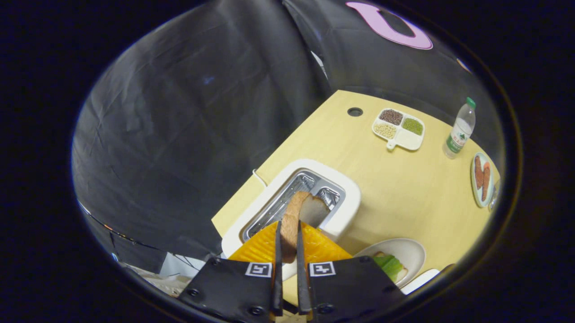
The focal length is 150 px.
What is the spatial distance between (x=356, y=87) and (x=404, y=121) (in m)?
0.330

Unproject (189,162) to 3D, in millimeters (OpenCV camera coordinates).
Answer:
(-427, -23, 507)

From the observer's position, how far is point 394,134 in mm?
325

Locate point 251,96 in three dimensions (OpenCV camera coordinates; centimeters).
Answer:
(-17.0, -34.2, 53.7)

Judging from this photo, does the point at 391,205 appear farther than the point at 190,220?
No

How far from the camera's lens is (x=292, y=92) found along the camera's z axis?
610 millimetres

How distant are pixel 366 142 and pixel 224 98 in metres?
0.534

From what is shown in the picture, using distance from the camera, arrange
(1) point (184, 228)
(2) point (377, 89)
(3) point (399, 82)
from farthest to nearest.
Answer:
(1) point (184, 228)
(2) point (377, 89)
(3) point (399, 82)

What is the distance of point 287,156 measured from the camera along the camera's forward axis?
446 mm

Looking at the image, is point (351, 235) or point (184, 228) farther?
point (184, 228)

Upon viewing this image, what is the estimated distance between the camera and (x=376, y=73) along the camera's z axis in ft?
1.302

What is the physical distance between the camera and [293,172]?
20.2 cm

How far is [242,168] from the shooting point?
692 millimetres

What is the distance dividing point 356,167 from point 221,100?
541 millimetres

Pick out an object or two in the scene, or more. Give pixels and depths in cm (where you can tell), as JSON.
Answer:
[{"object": "wooden table", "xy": [400, 188], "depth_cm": 26.4}, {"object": "white plate", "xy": [411, 251]}, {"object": "plastic water bottle", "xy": [460, 130]}, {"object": "white toaster", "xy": [346, 197], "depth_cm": 15.0}]

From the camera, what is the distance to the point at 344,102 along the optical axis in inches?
19.51

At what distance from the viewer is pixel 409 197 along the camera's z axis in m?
0.244

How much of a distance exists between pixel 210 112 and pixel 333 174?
533 mm
